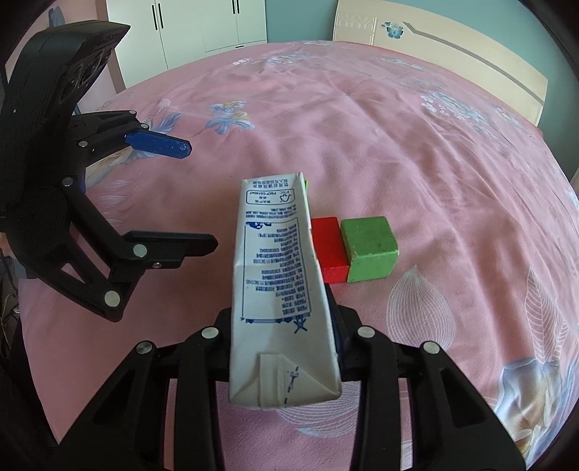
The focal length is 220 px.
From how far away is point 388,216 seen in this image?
6.30 inches

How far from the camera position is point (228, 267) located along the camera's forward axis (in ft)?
0.465

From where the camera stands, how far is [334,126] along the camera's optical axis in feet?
0.780

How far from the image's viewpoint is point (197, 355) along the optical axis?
0.205ft

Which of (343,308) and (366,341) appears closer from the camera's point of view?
(366,341)

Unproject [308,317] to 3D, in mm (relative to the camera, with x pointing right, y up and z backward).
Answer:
(8, -29, -76)

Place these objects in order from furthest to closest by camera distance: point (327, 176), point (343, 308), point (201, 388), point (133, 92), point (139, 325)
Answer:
point (133, 92)
point (327, 176)
point (139, 325)
point (343, 308)
point (201, 388)

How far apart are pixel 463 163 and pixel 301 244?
25.8 centimetres

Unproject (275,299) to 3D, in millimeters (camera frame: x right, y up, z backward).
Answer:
(-4, -24, -83)

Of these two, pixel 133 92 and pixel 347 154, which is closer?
pixel 347 154

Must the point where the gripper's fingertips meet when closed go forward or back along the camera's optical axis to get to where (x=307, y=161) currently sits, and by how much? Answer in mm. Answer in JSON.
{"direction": "forward", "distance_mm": 67}

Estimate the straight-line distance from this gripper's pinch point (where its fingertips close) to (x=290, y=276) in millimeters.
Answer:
46

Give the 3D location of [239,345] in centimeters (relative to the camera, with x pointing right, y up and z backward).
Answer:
(-1.7, -3.8, -7.0)

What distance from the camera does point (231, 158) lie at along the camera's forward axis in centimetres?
20.5

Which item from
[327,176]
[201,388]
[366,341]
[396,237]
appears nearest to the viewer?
[201,388]

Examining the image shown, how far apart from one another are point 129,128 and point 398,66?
1.055m

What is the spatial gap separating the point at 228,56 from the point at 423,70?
3.087 feet

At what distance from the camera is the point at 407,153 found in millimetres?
215

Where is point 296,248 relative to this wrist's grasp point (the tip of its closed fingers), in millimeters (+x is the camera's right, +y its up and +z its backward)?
(3, 32, 33)

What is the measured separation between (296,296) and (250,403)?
43 mm

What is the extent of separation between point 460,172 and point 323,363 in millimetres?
256

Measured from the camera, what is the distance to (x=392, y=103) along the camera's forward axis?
1.027 ft

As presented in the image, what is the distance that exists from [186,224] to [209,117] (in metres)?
0.174

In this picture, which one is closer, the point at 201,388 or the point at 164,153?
the point at 201,388

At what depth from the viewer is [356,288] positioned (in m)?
0.129

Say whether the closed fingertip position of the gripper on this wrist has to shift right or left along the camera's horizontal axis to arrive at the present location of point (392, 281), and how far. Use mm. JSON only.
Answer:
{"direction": "right", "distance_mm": 66}

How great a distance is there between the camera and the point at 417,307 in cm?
11.5
